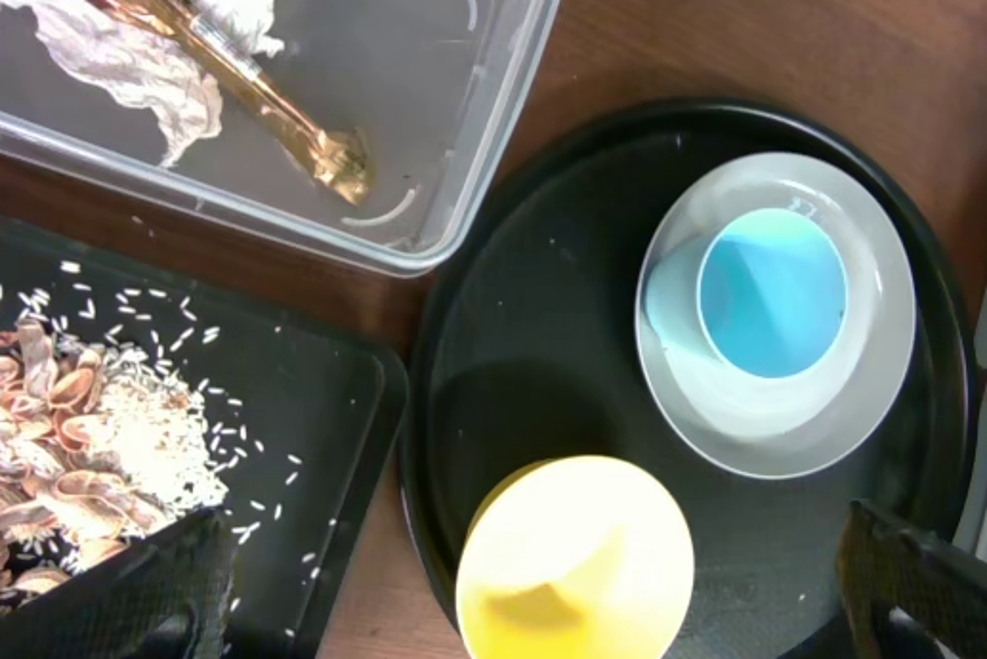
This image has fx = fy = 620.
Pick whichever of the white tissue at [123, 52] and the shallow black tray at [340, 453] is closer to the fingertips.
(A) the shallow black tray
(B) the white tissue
(A) the shallow black tray
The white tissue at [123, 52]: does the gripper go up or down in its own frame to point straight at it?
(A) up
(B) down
(A) up
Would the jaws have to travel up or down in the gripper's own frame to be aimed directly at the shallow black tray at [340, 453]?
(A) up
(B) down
(B) down
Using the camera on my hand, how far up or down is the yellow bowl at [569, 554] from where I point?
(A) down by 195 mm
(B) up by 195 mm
(A) down by 195 mm
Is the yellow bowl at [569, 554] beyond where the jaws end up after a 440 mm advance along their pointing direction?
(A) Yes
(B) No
(B) No
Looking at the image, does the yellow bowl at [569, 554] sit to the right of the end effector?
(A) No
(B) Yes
(B) Yes
